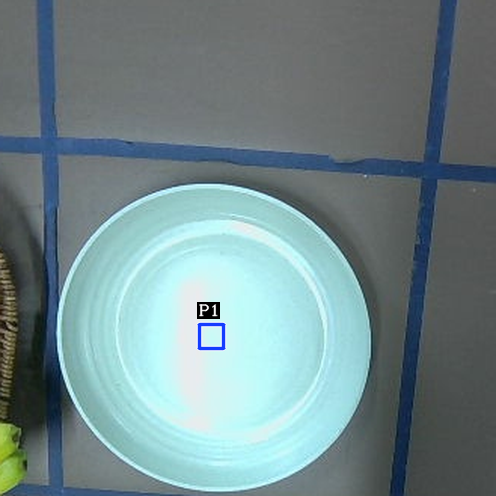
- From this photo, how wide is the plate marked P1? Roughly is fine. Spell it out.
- Twenty centimetres.
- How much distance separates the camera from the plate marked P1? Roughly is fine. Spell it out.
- Forty-six centimetres.
